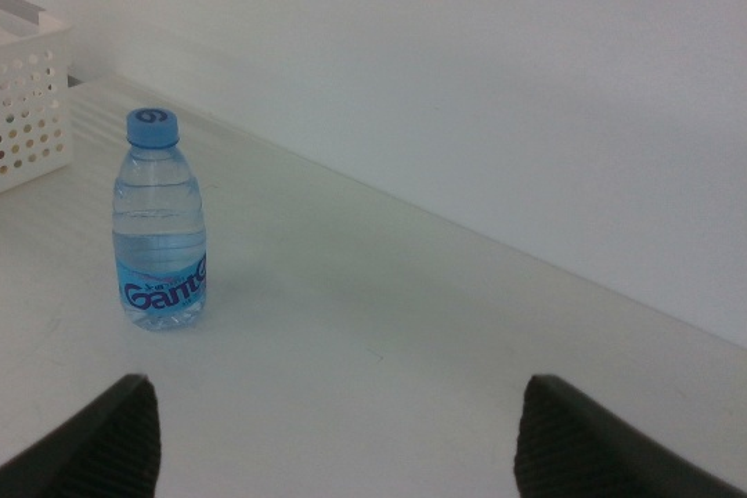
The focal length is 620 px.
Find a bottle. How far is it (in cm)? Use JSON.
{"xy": [159, 227], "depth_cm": 41.5}
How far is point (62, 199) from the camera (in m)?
0.602
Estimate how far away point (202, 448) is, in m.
0.401
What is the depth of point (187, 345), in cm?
47.1
